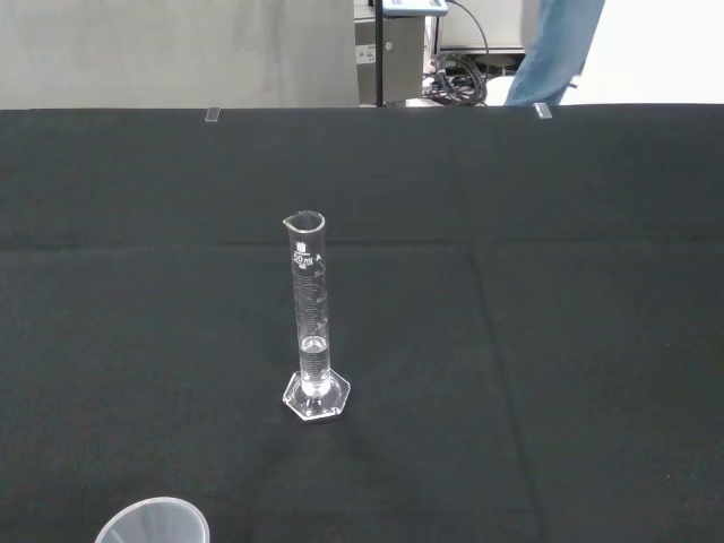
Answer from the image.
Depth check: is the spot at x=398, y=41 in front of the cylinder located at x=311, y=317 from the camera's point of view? No
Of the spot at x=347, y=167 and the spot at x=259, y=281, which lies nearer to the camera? The spot at x=259, y=281
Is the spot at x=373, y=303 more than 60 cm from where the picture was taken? Yes
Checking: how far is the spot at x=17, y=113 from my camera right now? 102.5 cm
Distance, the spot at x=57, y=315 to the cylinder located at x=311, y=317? 31.0 cm
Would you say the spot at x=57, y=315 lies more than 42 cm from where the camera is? Yes
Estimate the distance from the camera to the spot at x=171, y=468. 57.3 cm
